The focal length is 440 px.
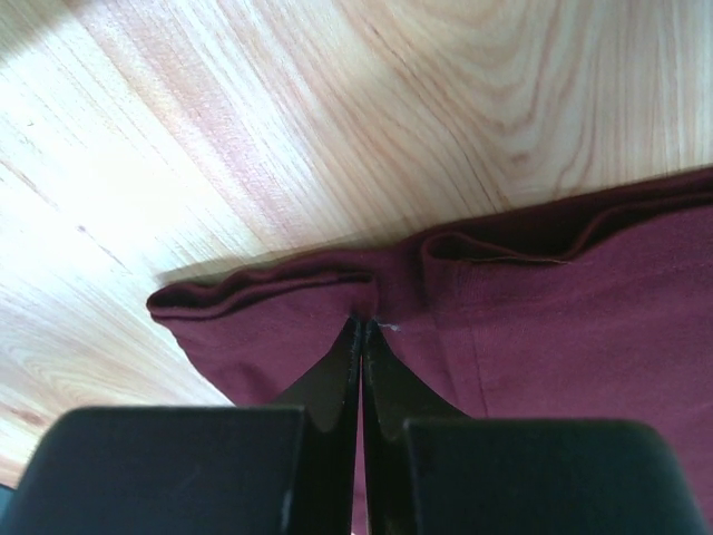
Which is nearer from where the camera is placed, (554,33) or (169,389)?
(554,33)

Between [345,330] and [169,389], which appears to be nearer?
[345,330]

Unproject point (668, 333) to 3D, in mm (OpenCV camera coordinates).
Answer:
(99, 21, 140)

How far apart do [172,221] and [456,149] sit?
0.084m

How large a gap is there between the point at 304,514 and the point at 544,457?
0.021 meters

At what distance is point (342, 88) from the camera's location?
0.098 meters

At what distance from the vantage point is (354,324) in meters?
0.135

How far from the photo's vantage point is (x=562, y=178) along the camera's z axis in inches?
4.34

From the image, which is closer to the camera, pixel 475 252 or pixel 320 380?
pixel 320 380

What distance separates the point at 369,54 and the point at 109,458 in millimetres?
88

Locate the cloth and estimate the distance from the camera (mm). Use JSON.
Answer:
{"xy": [359, 299], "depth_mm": 134}

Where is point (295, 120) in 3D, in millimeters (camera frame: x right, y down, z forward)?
(-16, -36, 104)

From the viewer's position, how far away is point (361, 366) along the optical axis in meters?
0.106

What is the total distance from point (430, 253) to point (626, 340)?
0.079 m

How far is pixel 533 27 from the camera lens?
8.7 centimetres

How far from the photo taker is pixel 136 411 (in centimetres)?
3.4

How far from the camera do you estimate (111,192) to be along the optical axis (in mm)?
122

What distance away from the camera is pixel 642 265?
0.116 metres
